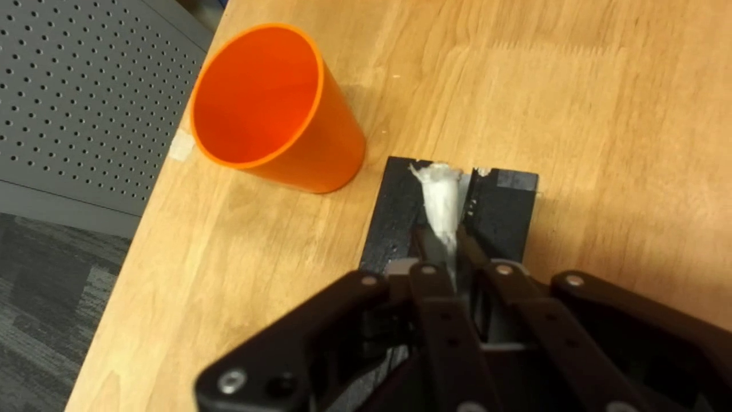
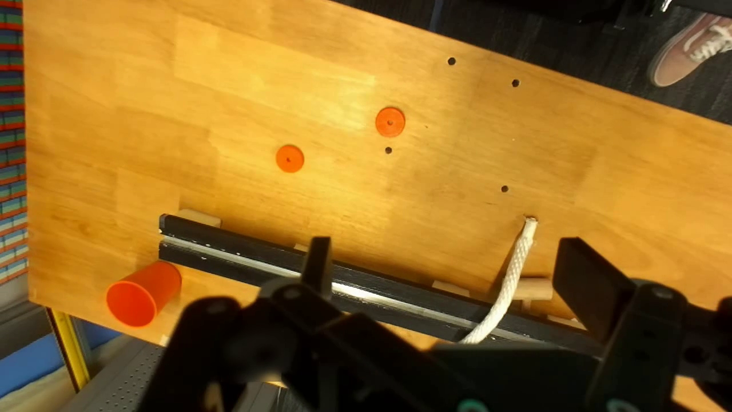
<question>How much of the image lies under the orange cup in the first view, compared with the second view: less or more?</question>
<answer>More</answer>
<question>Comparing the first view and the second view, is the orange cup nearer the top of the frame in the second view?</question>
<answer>No</answer>
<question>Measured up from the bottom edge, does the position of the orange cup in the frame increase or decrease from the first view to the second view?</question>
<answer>Decrease</answer>
